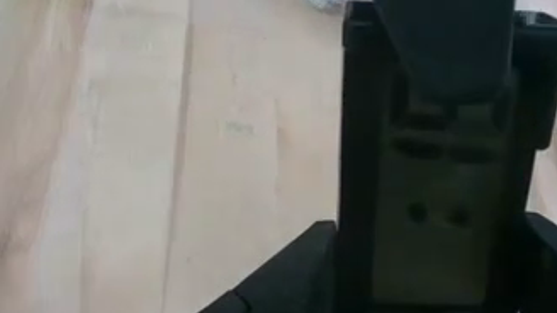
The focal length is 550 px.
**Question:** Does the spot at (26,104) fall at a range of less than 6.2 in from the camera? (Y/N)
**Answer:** N

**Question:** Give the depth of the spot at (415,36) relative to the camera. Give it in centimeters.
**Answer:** 7.2 cm

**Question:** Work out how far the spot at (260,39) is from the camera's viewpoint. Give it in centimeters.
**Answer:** 29.0 cm

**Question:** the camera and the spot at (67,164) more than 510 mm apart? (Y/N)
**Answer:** N

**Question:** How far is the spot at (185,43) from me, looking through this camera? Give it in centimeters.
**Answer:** 27.9 cm

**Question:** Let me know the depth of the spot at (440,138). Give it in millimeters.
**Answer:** 91 mm

